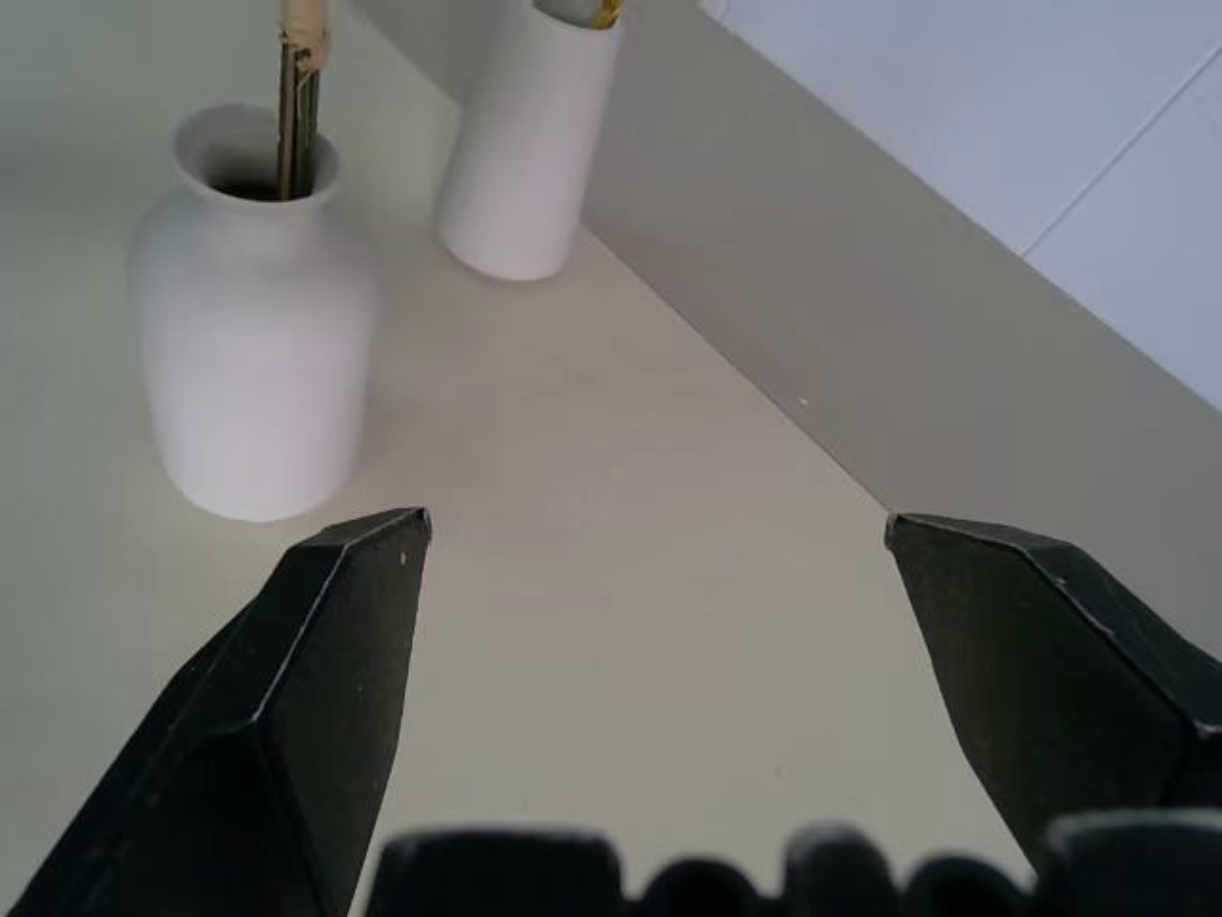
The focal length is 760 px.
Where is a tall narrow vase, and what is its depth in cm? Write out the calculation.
Position in the image: (527, 136)
Opposite edges: (465, 116), (595, 148)
Apparent span = sqrt((595 - 465)^2 + (148 - 116)^2) = 134 px
Real span: about 7.2 cm
Distance = focal length * real span / apparent span = 760 * 7.2 / 134 = 40.8 cm
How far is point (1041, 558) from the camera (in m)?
0.074
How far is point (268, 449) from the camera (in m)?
0.269
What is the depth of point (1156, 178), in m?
0.607
